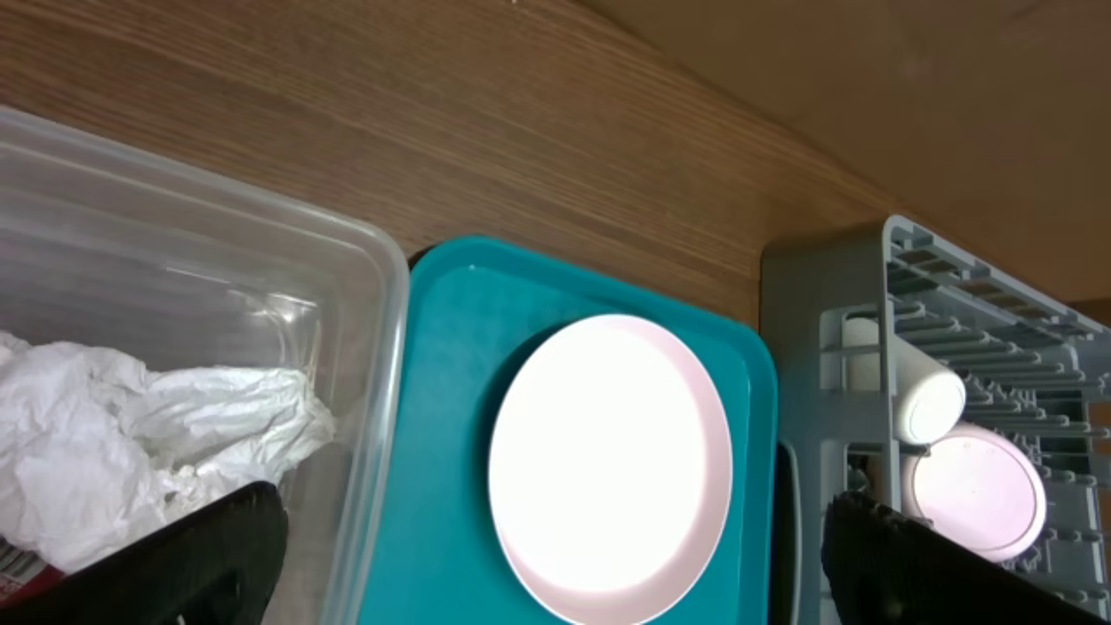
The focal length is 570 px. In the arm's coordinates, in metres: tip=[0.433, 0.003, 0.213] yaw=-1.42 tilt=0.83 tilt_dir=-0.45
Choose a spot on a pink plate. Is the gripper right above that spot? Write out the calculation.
Pink plate: at (611, 453)
Spot straight below the gripper: (372, 468)
Offset right in the image ≈ 0.177 m
Offset up in the image ≈ -0.001 m
Image right, in the arm's axes = (cos(yaw), sin(yaw)) = (cos(-1.42), sin(-1.42)) = (0.150, -0.989)
Image up, in the arm's axes = (-sin(yaw), cos(yaw)) = (0.989, 0.150)
Move = offset right × image right + offset up × image up = 0.177 × (0.150, -0.989) + (-0.001) × (0.989, 0.150) = (0.026, -0.175) m
Goal = tip + move = (0.433, 0.003) + (0.026, -0.175) = (0.459, -0.172) m
Length of the move = √(0.026² + (-0.175)²) = 0.177 m
Lined up (within 0.02 m)? 0.177 ≥ 0.02, so no
